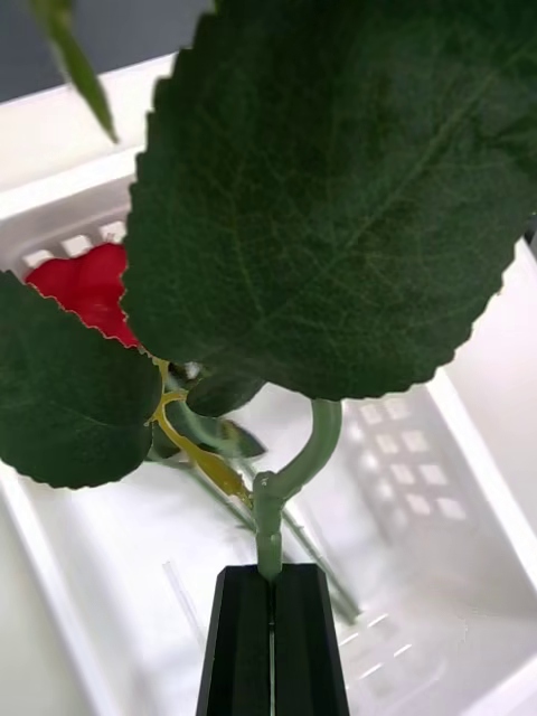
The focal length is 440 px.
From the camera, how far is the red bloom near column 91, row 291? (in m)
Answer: About 0.230m.
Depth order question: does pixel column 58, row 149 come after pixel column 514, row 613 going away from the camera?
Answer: Yes.
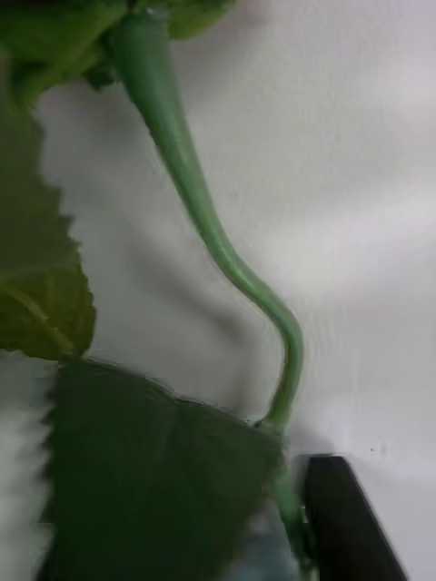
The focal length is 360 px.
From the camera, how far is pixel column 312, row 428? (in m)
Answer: About 0.092m.
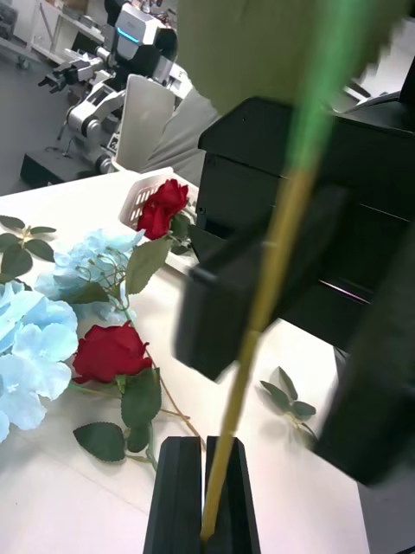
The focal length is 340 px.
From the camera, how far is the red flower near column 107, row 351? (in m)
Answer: About 0.368m.
